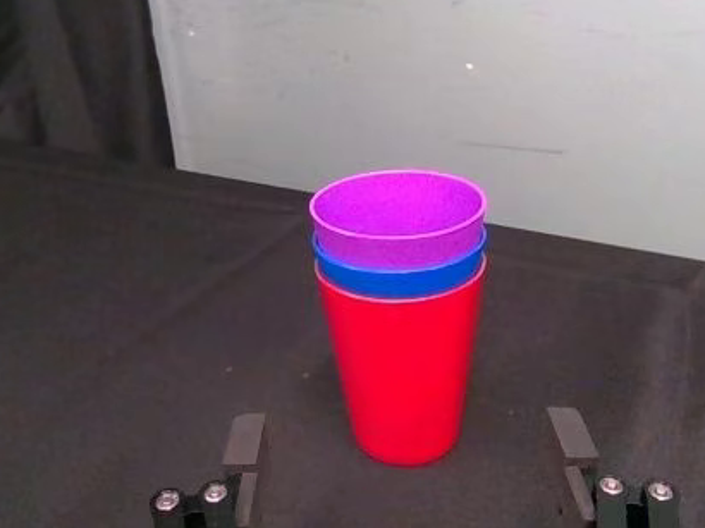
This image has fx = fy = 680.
Query: Which one's nearer, the red cup at column 406, row 360 or the spot at pixel column 121, row 327? Return JSON.
Result: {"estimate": "red cup at column 406, row 360"}
Query: How far is the cups at column 406, row 456 from me, looking through this camera? (in centimetres) Return JSON.
Result: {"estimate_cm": 26.9}
Query: How far away from the viewer does the spot at pixel column 172, row 456 sit? (in centimetres) Return JSON.
Result: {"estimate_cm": 28.7}
Query: camera to the spot at pixel column 220, row 55 distance pls
(in centimetres) Return JSON.
Result: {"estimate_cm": 89.1}
Query: Determine whether the spot at pixel column 509, row 300 is positioned farther from the camera than the spot at pixel column 208, row 47. Return JSON.
Result: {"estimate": false}
